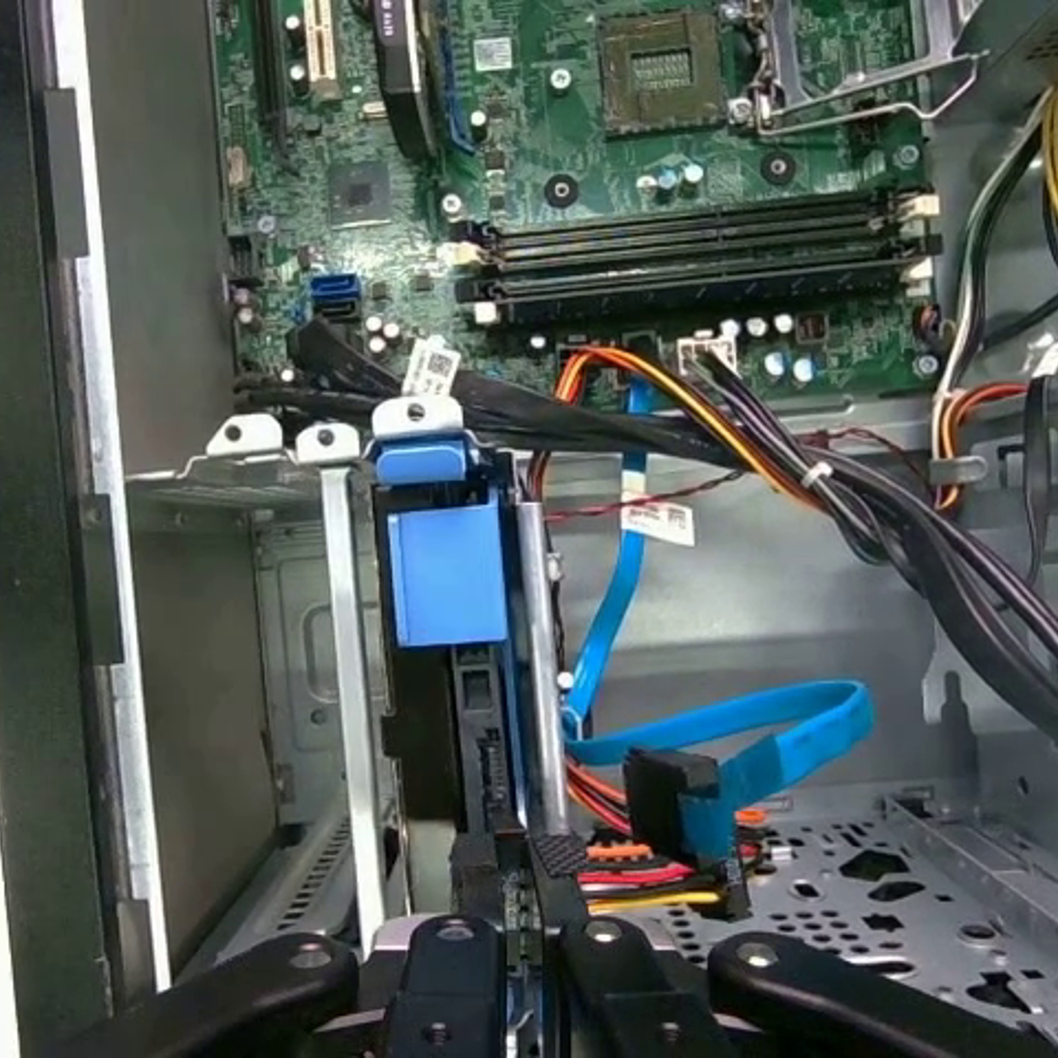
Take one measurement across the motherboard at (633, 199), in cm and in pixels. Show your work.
Physical span ≈ 24.1 cm
Edge pixels: (225, 199), (935, 199)
Apparent span = 935 - 225 = 710 px
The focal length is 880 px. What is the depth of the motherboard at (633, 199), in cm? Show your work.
Depth = focal length * physical span / apparent span = 880 * 24.1 / 710 = 29.9 cm
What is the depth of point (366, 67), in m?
0.31
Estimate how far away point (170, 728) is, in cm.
22.1
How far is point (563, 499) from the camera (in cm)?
32.5
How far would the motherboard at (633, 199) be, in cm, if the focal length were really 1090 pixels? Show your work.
Depth = focal length * physical span / apparent span = 1090 * 24.1 / 710 = 37.0 cm
